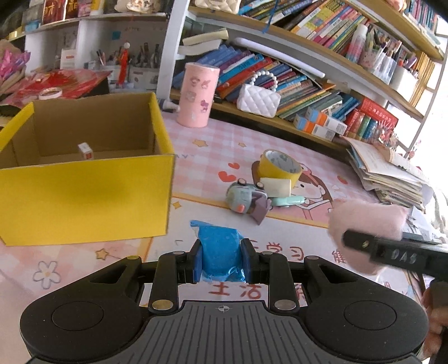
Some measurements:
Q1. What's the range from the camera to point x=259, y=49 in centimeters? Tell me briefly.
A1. The camera's distance to point x=259, y=49 comes out to 49.9cm.

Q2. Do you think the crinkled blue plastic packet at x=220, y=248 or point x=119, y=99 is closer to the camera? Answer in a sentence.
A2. For the crinkled blue plastic packet at x=220, y=248 versus point x=119, y=99, closer to the camera is the crinkled blue plastic packet at x=220, y=248.

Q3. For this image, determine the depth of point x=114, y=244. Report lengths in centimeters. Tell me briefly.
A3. The camera's distance to point x=114, y=244 comes out to 21.7cm.

